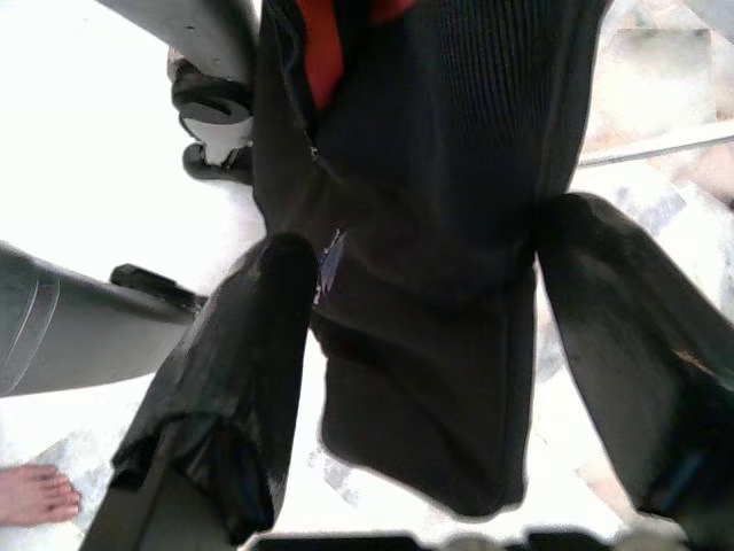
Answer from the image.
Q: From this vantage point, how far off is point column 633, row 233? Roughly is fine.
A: 0.08 meters.
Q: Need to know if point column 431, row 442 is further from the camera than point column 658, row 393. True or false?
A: True.
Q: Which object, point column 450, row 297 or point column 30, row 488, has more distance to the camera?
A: Point column 30, row 488.
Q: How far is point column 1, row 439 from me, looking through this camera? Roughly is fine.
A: 0.72 meters.
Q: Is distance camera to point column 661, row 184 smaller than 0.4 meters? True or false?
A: False.
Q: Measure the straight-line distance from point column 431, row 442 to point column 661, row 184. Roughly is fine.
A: 0.98 meters.
